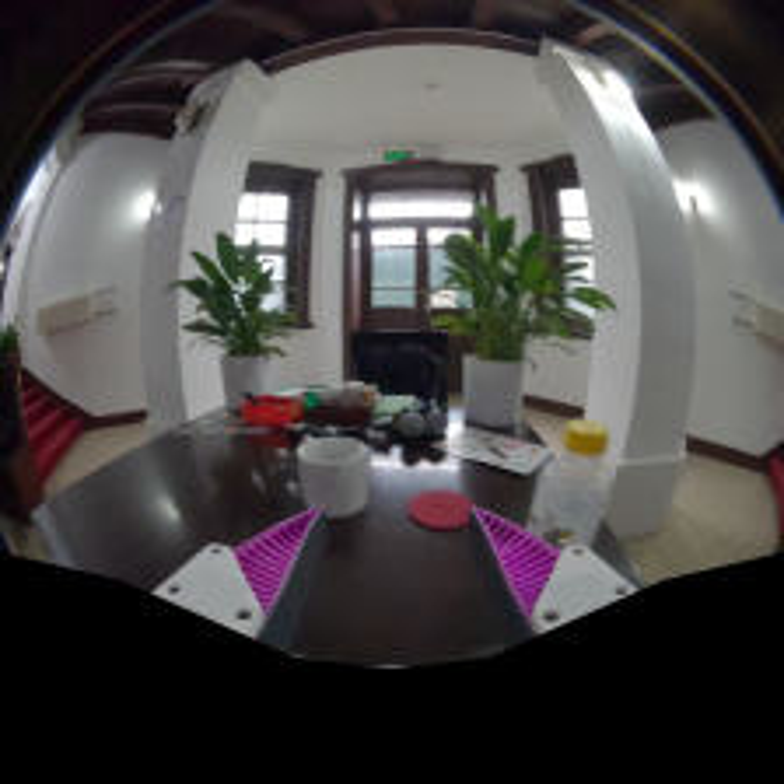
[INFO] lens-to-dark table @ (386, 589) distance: 24.7 cm
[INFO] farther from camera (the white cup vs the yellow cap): the white cup
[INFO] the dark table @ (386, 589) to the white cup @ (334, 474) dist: 15.1 cm
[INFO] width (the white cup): 8.8 cm
